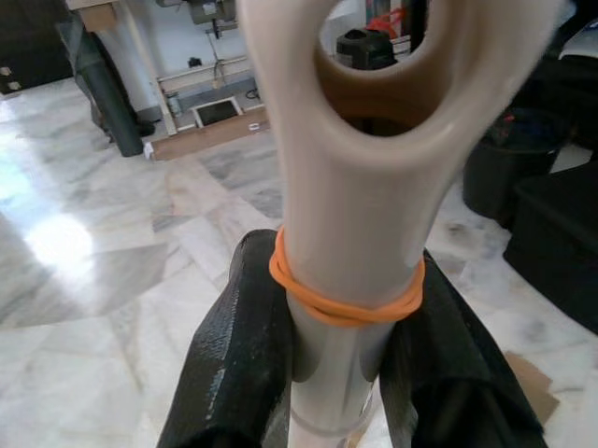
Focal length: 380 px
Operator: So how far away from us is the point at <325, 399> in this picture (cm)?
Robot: Estimated at 9 cm.
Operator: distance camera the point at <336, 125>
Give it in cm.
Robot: 8 cm from the camera.
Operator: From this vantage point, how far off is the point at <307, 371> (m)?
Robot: Roughly 0.08 m from the viewpoint.
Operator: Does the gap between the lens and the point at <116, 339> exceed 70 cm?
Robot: Yep.
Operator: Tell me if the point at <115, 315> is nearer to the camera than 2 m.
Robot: Yep.
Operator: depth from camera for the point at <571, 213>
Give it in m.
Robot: I'd say 0.86 m.
